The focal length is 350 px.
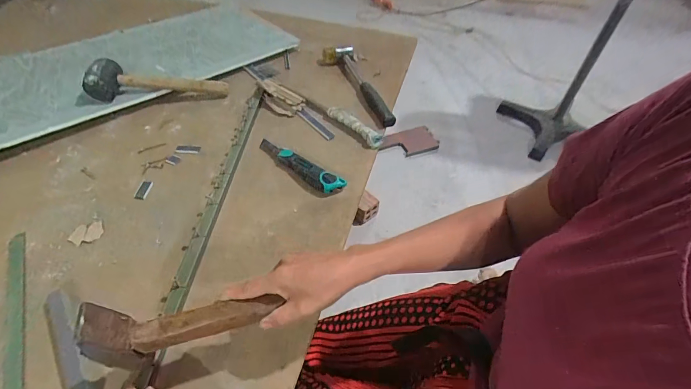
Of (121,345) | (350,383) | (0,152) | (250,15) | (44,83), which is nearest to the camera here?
(121,345)

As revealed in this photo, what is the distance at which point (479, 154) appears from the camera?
5.119ft

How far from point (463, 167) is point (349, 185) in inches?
40.79

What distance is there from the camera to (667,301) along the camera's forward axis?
16.7 centimetres

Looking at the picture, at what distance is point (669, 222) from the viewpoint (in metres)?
0.185

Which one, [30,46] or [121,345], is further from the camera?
[30,46]

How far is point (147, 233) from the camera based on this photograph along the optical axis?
1.741ft

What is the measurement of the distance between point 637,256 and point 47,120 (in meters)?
0.891

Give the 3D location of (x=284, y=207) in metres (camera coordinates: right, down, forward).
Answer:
(-0.101, 0.021, 0.575)

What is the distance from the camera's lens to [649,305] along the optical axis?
0.573 feet

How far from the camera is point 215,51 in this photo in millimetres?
875

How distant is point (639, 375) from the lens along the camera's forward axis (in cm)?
16.3

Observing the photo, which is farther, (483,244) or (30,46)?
(30,46)

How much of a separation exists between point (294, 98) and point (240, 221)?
31.5 centimetres

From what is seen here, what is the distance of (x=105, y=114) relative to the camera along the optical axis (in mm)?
694

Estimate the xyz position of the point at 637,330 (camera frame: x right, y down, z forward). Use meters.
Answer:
(0.146, 0.068, 0.174)

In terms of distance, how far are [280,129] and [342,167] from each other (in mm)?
159

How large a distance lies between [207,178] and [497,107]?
1.685m

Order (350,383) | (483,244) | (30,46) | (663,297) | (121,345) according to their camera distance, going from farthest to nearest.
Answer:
(30,46) → (350,383) → (483,244) → (121,345) → (663,297)

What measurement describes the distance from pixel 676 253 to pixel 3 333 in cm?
66.1

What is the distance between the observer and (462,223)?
1.317ft

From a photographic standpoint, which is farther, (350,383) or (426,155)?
(426,155)

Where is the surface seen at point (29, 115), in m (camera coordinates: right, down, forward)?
(-0.610, -0.152, 0.669)
